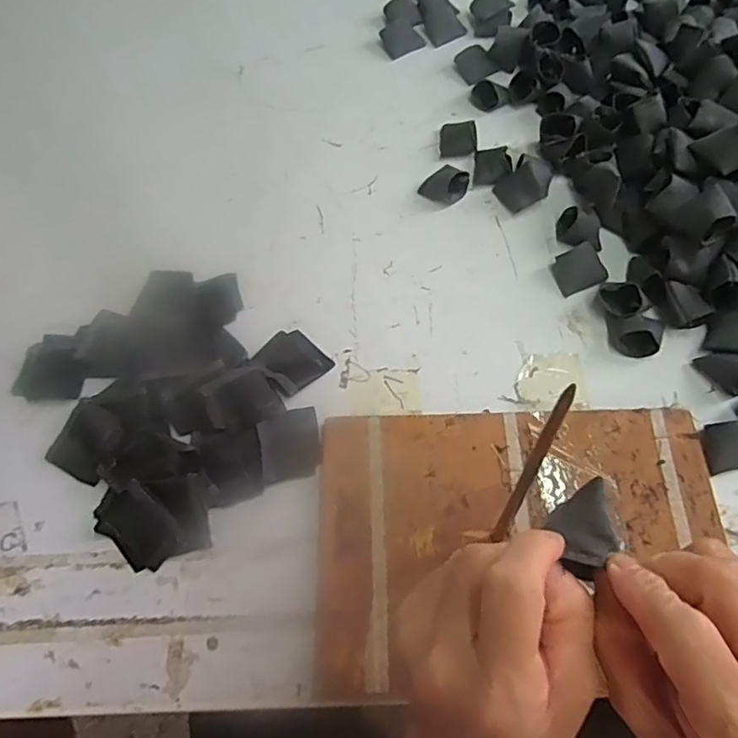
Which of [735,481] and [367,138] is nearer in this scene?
[735,481]

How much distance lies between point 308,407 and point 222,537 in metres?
0.110

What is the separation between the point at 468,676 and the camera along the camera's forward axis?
19.4 cm

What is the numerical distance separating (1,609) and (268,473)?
0.196 meters

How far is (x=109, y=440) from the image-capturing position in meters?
0.444

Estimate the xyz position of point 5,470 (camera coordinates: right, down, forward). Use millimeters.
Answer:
(-271, 75, 452)

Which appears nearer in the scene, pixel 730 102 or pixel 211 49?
pixel 730 102

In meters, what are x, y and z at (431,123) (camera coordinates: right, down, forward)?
(0.066, -0.257, 0.594)

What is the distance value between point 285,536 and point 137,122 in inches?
18.71

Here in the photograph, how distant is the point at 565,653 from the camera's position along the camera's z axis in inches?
8.49

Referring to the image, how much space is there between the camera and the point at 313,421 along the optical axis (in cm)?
44.9

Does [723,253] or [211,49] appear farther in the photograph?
[211,49]

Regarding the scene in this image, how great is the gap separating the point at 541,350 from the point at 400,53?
39.3 cm

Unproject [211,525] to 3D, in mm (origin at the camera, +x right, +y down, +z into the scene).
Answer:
(-111, 110, 424)

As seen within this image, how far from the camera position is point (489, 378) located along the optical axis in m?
0.463

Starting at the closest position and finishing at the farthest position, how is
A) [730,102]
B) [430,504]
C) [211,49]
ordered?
[430,504]
[730,102]
[211,49]

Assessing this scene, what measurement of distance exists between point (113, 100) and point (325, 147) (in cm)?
26.1

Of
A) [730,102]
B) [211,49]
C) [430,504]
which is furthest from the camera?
[211,49]

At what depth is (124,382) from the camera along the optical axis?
1.539 ft

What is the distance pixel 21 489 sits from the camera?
0.447m

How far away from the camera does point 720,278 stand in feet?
1.467

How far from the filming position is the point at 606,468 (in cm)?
41.4

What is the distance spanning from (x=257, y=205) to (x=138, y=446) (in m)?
0.252
